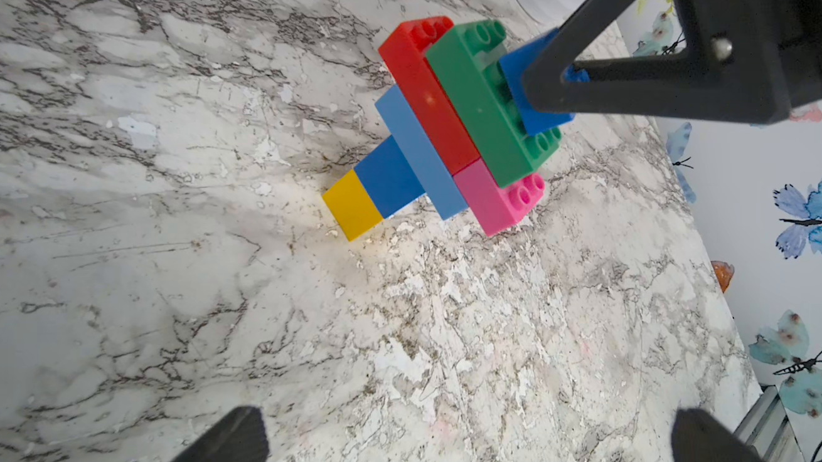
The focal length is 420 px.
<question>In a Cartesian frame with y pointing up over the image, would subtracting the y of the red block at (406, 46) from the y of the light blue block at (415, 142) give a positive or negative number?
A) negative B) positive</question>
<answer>A</answer>
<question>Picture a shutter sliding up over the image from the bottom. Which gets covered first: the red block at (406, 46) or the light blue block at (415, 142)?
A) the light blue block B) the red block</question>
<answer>A</answer>
